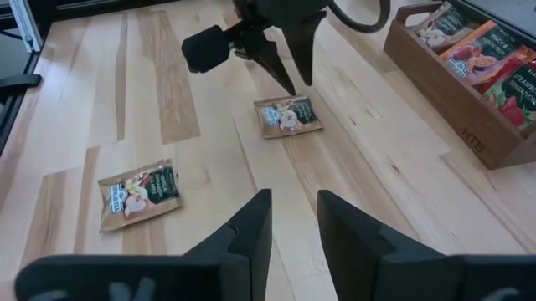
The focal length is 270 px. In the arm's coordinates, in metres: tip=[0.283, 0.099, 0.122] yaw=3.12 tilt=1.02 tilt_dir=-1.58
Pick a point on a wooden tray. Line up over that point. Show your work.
Wooden tray: at (469, 125)
Going straight down, the gripper lands at: (286, 281)
Gap right in the picture: about 0.208 m
Gap up in the picture: about 0.154 m
Picture right, in the arm's axes = (cos(yaw), sin(yaw)) = (cos(3.12), sin(3.12)) = (-1.000, 0.022)
Picture up, in the arm's axes = (-sin(yaw), cos(yaw)) = (-0.022, -1.000)
Move = gap right * picture right + gap up * picture up = 0.208 * (-1.000, 0.022) + 0.154 * (-0.022, -1.000) = (-0.211, -0.149) m
Target = tip + move = (0.283, 0.099) + (-0.211, -0.149) = (0.072, -0.050) m
Length of the move = sqrt((-0.211)^2 + (-0.149)^2) = 0.258 m
Lined up before the move (within 0.02 m)? 0.258 >= 0.02, so no
